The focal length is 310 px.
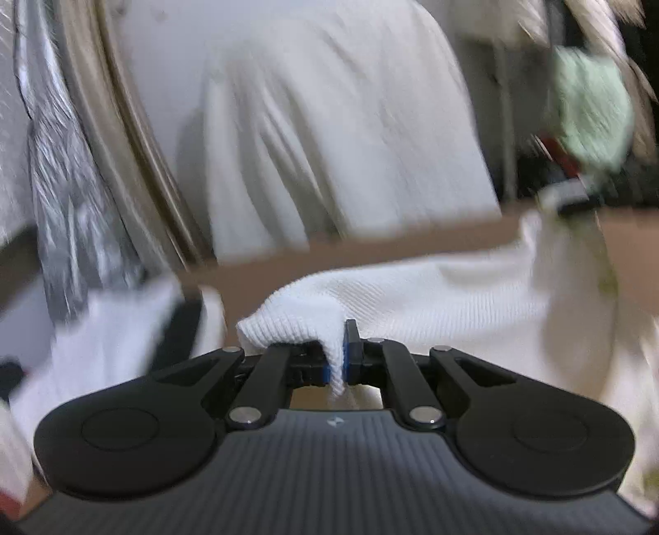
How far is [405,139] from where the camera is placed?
0.73 m

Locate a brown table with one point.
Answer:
(412, 243)

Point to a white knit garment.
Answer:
(433, 305)

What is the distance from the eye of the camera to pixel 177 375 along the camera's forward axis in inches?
3.03

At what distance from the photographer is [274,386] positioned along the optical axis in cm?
7.5

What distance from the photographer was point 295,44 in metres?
0.67

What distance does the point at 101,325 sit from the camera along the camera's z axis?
399mm

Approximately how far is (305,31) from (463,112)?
0.49 meters

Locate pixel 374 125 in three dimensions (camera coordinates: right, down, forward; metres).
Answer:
(0.100, -0.368, 0.725)

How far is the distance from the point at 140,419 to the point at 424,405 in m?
0.07

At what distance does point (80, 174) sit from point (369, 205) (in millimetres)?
1129

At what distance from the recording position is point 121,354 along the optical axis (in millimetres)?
352

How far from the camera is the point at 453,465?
0.154ft

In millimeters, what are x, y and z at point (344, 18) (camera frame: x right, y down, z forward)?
(23, -689, 636)

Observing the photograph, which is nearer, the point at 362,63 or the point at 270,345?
the point at 270,345

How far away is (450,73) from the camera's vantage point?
66.2cm

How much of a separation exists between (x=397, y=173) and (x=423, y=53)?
1.159ft

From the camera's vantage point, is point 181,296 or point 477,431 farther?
point 181,296

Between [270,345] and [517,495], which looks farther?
[270,345]
